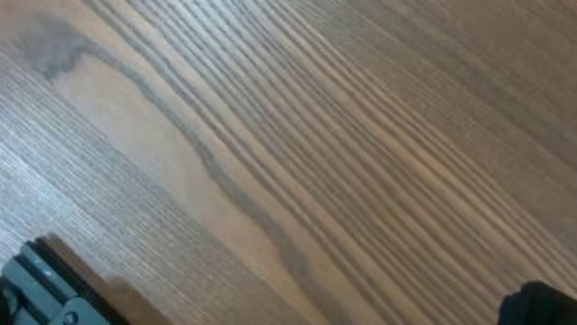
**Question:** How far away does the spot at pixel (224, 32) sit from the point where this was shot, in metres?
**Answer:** 0.355 m

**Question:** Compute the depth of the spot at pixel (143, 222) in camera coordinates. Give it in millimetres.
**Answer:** 357 mm

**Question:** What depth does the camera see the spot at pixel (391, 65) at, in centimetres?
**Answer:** 35.0 cm

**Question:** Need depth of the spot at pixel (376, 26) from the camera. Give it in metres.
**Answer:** 0.350 m

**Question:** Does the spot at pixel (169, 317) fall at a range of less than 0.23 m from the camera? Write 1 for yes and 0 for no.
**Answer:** 0

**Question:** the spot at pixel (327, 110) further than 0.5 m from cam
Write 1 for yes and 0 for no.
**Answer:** 0

